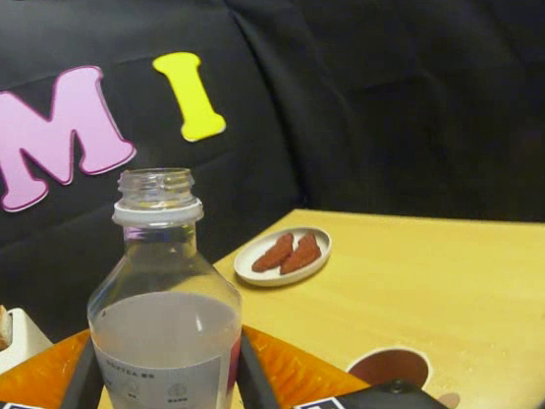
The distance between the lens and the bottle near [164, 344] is 0.096 meters.
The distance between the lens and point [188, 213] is 0.107 meters.
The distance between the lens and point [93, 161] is 0.652 meters.
